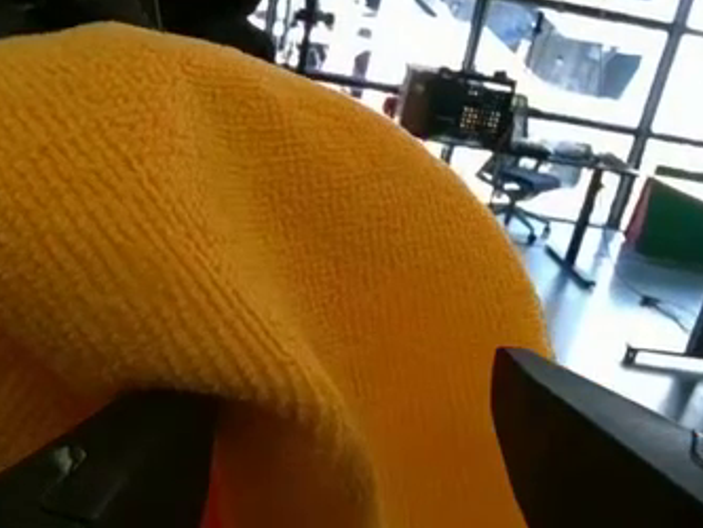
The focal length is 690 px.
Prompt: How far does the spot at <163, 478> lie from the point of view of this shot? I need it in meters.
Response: 0.074

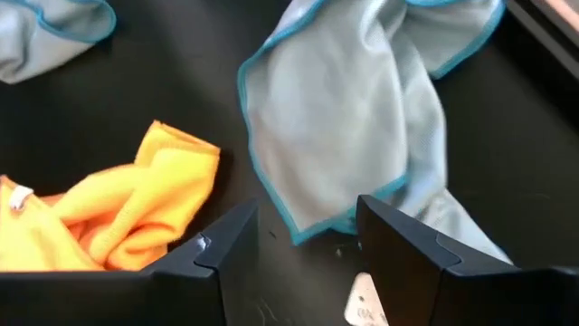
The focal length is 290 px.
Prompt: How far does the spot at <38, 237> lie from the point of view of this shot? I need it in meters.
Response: 0.222

